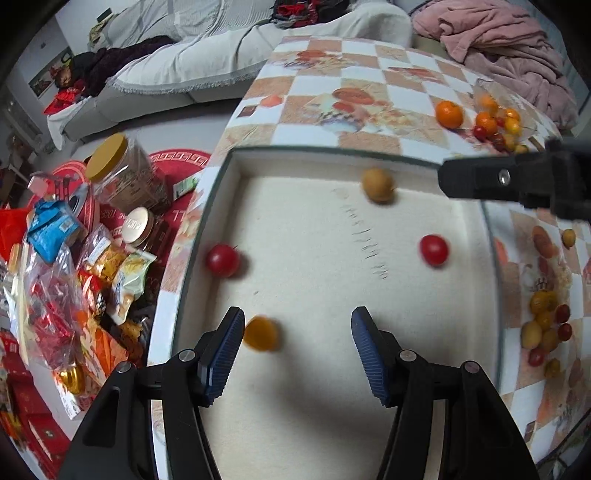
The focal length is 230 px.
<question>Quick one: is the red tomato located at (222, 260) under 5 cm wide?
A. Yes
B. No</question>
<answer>A.</answer>
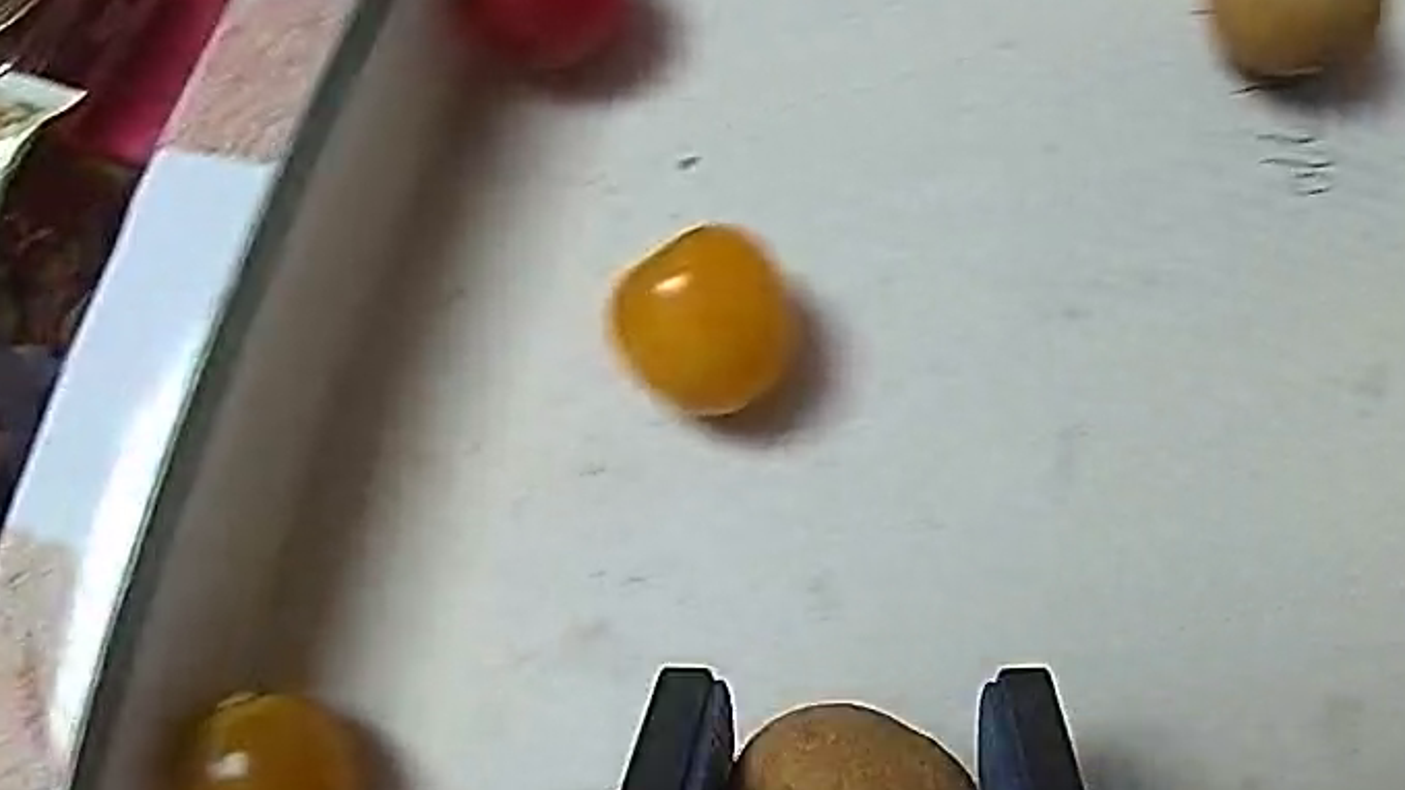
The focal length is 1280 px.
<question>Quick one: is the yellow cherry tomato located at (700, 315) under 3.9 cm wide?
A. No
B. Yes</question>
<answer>B.</answer>
